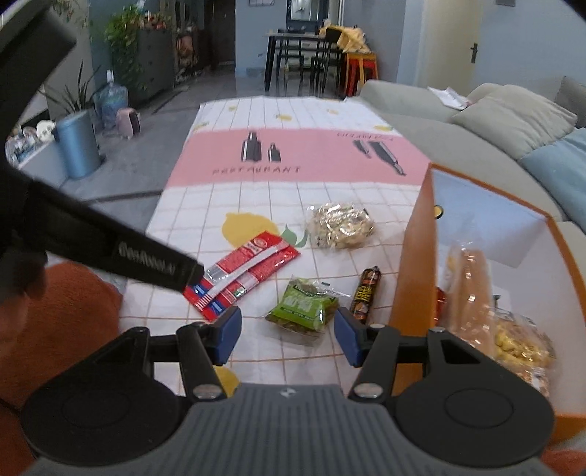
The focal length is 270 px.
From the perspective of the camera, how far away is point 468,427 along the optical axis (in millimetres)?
38

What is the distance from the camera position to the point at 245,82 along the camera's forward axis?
3364mm

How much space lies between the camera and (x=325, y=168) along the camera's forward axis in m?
0.512

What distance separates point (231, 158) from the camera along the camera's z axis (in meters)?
0.532

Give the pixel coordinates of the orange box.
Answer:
[410,264]

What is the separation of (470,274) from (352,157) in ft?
1.465

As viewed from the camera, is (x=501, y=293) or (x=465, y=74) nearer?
(x=501, y=293)

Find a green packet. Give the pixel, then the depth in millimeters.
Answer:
(304, 311), 246 millimeters

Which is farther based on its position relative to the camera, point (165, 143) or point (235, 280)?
point (165, 143)

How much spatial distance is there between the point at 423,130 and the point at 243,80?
3552mm

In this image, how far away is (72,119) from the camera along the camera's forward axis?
3.546 feet

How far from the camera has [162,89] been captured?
2821 millimetres

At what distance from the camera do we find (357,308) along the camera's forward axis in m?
0.260

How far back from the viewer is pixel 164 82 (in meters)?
2.775

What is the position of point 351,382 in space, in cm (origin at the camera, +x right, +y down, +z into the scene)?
(5.6, 12.3, 22.4)

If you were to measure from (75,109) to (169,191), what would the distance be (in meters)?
1.767

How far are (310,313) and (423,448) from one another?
0.210 metres

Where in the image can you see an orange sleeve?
(66,311)

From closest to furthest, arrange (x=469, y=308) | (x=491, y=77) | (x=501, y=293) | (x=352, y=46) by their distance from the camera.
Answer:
(x=469, y=308), (x=501, y=293), (x=491, y=77), (x=352, y=46)

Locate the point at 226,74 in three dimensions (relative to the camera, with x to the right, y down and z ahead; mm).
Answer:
(-1087, -2979, 3963)

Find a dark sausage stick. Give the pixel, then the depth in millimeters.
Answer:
(366, 293), 272 millimeters
